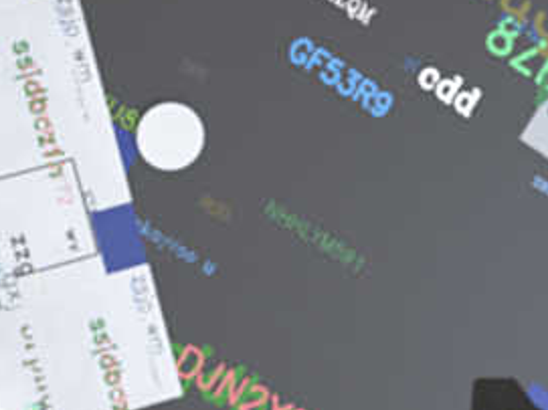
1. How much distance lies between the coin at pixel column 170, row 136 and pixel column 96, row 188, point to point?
1.2 inches
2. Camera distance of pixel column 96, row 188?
12.8 inches
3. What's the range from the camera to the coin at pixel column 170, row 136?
12.9 inches
